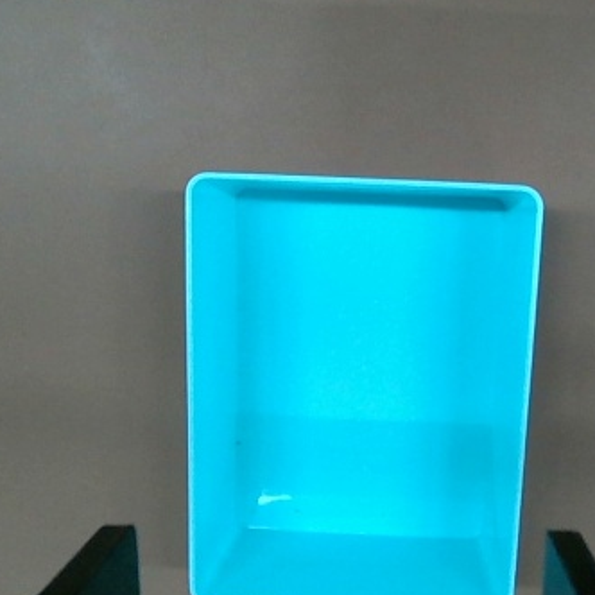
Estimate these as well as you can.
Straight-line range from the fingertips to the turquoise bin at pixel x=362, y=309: 0.398 meters.
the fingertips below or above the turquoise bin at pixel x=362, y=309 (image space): Below.
